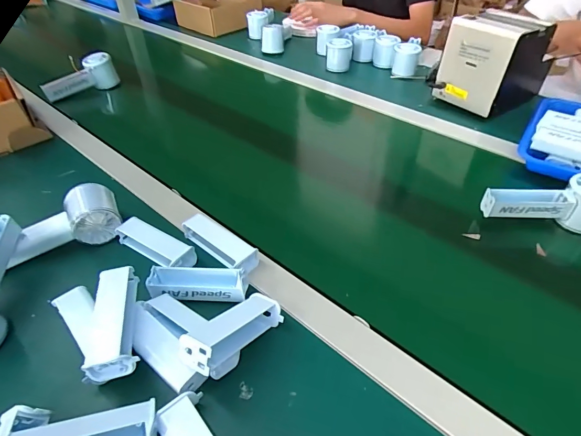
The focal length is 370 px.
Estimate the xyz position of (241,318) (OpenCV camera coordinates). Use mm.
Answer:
(-44, 92, 339)

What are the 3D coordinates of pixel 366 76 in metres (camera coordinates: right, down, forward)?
(0.183, -0.340, 0.891)

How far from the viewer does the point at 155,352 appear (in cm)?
34.5

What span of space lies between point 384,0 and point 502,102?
2.158 feet

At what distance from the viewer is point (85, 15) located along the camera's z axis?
6.148ft

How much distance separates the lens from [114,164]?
0.618 metres

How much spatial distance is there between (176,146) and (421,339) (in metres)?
1.039

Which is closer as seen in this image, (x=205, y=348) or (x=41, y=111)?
(x=205, y=348)

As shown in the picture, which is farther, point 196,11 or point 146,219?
point 196,11

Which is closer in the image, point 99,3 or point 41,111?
point 41,111

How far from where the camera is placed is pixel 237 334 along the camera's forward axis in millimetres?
331

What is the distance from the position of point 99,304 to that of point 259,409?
0.607 feet

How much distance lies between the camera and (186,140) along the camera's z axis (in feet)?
4.587

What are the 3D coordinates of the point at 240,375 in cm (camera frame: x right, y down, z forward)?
(-4.6, 14.8, 34.7)

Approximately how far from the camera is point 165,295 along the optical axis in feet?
1.289

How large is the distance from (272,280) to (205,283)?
0.076m

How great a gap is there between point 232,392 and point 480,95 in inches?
24.79

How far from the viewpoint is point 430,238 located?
1.074m

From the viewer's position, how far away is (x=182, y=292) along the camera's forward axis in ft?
1.298

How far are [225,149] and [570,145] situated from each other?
1303 mm

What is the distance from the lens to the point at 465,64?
65.6 centimetres

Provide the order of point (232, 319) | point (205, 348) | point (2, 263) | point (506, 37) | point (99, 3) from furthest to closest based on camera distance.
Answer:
point (99, 3) → point (506, 37) → point (2, 263) → point (232, 319) → point (205, 348)

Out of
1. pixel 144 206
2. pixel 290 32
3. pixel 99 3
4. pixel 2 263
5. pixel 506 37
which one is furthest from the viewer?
pixel 99 3
